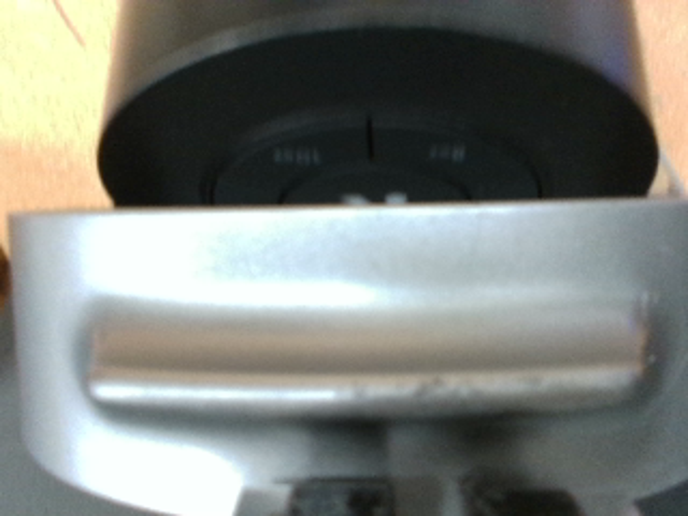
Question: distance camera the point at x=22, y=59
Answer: 477mm.

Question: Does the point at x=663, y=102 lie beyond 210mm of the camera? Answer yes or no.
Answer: Yes.

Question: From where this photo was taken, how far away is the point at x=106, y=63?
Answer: 477mm.

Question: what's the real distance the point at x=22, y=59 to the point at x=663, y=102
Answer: 465mm.

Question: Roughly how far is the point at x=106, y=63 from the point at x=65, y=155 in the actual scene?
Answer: 96mm.

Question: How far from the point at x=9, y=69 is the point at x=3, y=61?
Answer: 7mm.

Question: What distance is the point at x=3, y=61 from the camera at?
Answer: 478mm.

